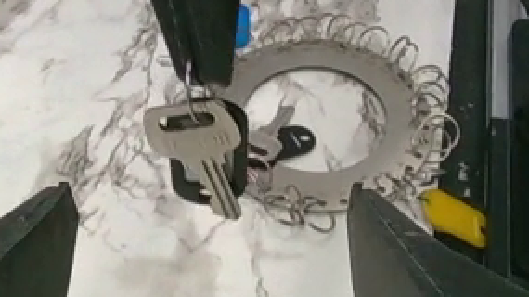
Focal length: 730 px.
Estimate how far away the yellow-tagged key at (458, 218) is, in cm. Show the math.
True span ~ 3.8 cm
Edge pixels: (424, 205), (486, 230)
Apparent span = sqrt((486 - 424)**2 + (230 - 205)**2) = 67 px
Depth = focal length * true span / apparent span = 730 * 3.8 / 67 = 41.4 cm
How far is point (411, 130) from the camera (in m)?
0.429
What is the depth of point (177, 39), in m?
0.177
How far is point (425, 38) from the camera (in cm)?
48.9
